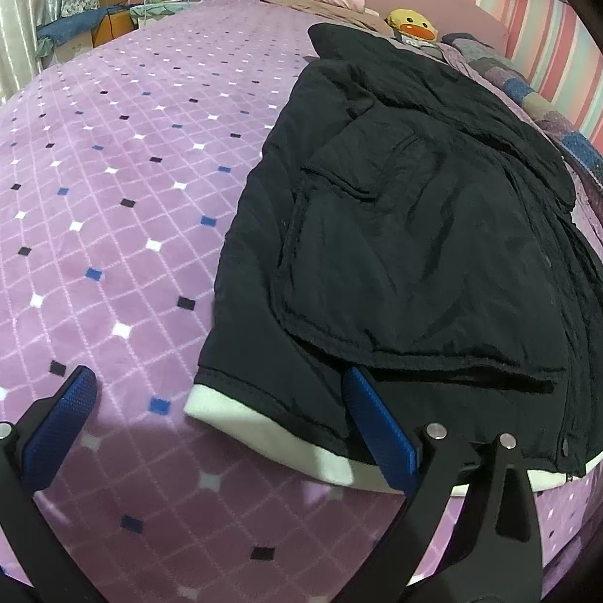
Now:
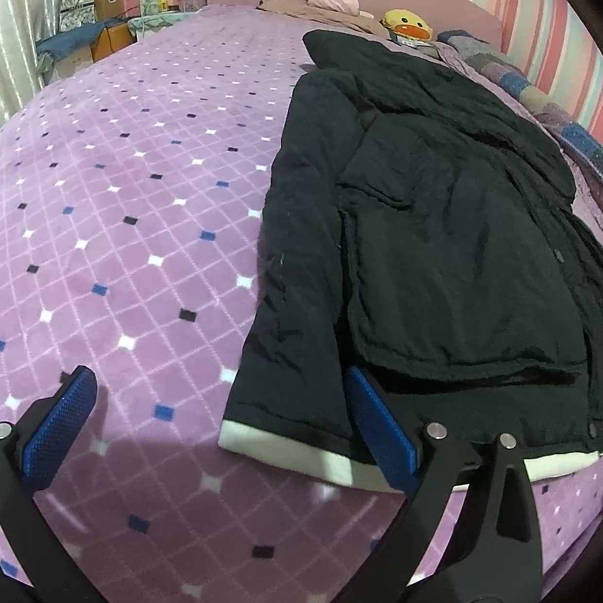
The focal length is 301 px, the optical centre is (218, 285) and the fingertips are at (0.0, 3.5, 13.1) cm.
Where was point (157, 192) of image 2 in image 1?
[157, 175]
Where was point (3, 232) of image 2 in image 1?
out of view
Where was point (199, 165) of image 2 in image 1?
[200, 150]
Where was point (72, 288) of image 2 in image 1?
[64, 272]
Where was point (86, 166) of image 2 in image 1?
[83, 147]
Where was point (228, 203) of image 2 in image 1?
[230, 188]
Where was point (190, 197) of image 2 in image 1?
[191, 181]
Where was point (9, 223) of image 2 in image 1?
[1, 204]
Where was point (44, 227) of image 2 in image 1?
[38, 209]
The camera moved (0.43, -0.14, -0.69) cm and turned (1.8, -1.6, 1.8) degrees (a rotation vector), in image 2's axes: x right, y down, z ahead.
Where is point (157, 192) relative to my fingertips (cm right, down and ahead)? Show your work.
Match in image 1: (157, 175)
Lens distortion: small
Without the rotation = (157, 175) rotated by (-1.8, 1.6, -1.8) degrees = (163, 188)
Parallax in x = 163 - 157 = 6 px, too small to triangulate
Depth by eye ≈ 19.4 cm
Right of the camera ≈ -4.1 cm
Down from the camera ≈ -6.2 cm
Offset = (right, down, depth) - fingertips = (-4.1, -6.2, 19.4) - (0.0, 3.5, 13.1) = (-4.1, -9.7, 6.3) cm
Between the fingers? no
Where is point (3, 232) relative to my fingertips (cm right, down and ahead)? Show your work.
Match in image 1: out of view, so can't triangulate
Depth by eye ≈ 17.1 cm
Right of the camera ≈ -15.3 cm
Down from the camera ≈ -3.8 cm
Offset = (right, down, depth) - fingertips = (-15.3, -3.8, 17.1) - (0.0, 3.5, 13.1) = (-15.3, -7.3, 4.0) cm
Between the fingers? no
